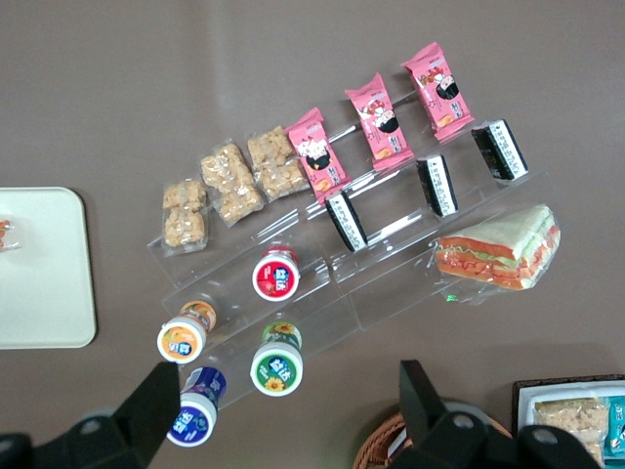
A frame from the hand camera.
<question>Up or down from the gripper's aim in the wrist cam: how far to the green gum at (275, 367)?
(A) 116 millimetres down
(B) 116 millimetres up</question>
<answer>(A) 116 millimetres down</answer>
